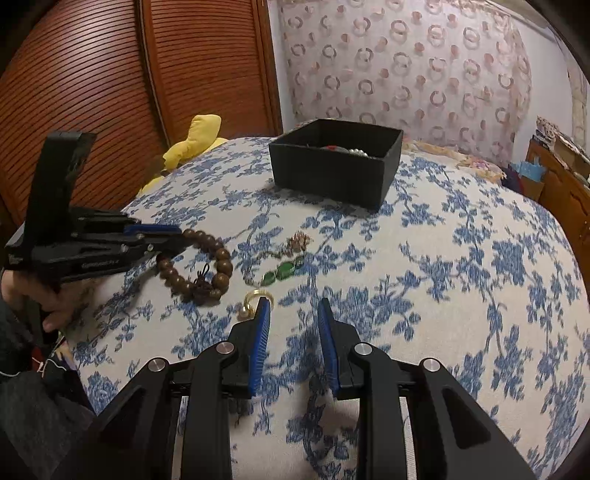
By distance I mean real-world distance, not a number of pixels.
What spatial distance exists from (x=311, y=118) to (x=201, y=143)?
182.1cm

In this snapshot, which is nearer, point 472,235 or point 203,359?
point 203,359

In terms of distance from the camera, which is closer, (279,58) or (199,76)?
(199,76)

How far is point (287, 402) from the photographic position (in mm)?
106

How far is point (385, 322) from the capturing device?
0.442 ft

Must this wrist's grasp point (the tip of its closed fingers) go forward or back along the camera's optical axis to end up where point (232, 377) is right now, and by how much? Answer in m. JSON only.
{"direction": "back", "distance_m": 0.065}

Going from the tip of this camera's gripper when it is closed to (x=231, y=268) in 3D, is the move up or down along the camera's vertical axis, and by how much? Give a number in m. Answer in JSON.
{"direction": "up", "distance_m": 0.021}

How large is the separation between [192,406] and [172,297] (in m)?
0.14

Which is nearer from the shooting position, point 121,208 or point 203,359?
point 203,359

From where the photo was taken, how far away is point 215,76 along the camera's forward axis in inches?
31.38

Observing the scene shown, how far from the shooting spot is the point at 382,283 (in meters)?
0.16

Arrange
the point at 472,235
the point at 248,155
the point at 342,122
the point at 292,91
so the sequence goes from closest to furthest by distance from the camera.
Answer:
the point at 472,235
the point at 342,122
the point at 248,155
the point at 292,91

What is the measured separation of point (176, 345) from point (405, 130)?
2.20m

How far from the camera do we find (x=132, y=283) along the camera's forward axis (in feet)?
0.60

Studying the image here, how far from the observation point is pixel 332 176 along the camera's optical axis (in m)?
0.22

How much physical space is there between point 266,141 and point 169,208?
0.793 feet

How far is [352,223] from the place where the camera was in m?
0.21

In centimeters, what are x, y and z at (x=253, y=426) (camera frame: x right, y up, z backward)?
(-2.2, -9.8, -9.7)

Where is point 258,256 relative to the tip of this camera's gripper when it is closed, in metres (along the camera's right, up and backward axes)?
(-0.031, 0.030, -0.061)

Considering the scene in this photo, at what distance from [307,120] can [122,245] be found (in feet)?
7.81

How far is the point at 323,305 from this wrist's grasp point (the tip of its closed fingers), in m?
0.02

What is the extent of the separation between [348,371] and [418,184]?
261 mm

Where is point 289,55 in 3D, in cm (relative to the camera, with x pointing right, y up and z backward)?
(-4.7, 189.8, -163.5)

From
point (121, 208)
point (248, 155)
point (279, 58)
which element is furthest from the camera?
point (279, 58)

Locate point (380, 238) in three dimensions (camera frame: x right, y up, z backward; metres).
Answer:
(0.076, 0.009, -0.190)

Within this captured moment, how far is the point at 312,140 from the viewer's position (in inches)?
11.83

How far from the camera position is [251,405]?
10.6 cm
